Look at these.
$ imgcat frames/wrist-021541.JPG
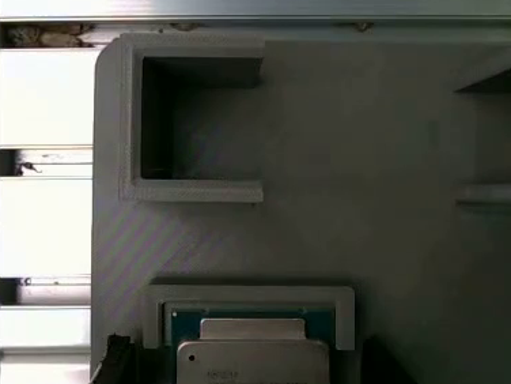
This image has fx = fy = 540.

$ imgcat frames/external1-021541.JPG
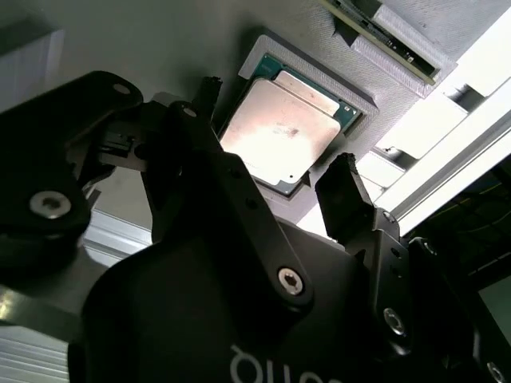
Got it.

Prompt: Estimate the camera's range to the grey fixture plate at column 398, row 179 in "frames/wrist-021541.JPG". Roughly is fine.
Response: The depth is 0.16 metres.

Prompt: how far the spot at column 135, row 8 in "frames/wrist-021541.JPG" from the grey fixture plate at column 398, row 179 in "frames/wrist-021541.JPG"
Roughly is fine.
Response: It's about 0.10 metres.

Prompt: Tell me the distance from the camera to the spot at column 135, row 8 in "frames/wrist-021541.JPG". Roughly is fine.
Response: The depth is 0.17 metres.

